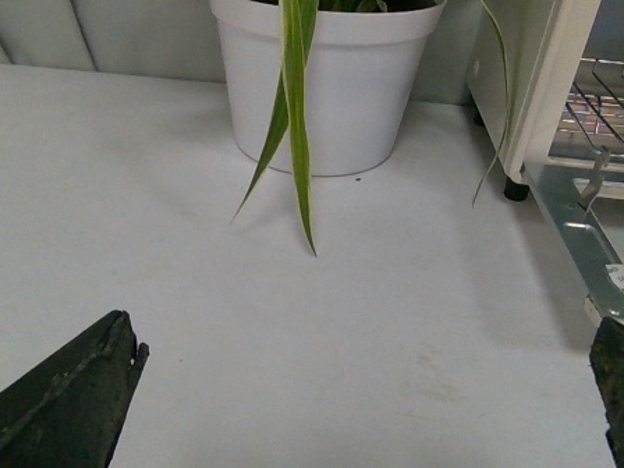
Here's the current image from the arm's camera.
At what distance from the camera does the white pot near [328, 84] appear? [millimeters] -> 381 millimeters
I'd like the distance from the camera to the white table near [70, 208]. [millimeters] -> 382 millimeters
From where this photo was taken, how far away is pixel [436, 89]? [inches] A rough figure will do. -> 22 inches
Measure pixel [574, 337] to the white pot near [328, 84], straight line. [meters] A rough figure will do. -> 0.22 meters
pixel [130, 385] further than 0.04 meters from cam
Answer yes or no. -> yes
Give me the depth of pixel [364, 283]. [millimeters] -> 335 millimeters
